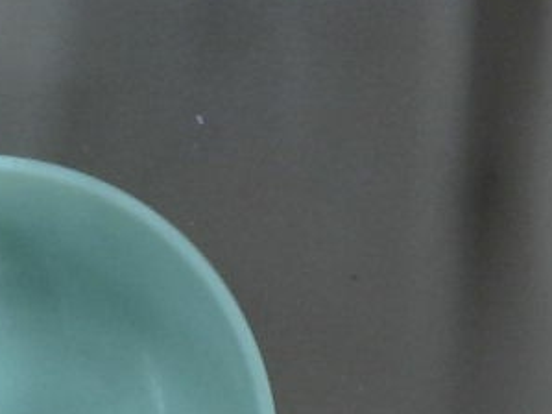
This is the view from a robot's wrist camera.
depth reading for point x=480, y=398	25.0 cm
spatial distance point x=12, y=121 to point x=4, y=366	7.0 cm
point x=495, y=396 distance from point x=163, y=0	15.2 cm
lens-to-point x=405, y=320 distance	25.1 cm
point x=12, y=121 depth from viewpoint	24.8 cm
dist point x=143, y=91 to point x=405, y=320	10.2 cm
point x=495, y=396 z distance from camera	25.1 cm
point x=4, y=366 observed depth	23.7 cm
